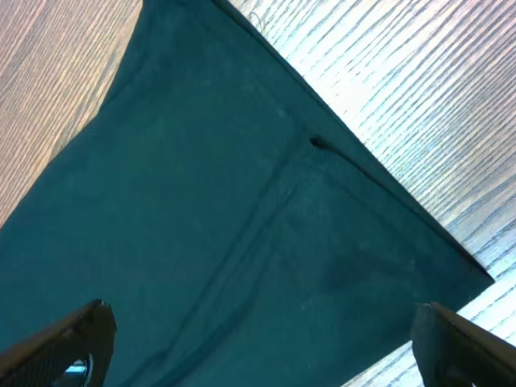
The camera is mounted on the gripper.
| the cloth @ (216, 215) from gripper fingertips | 19.8 centimeters |
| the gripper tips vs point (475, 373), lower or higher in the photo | higher |
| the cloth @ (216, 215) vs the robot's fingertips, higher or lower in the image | higher |
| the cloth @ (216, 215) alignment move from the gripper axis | left 3.9 centimeters, down 6.6 centimeters |
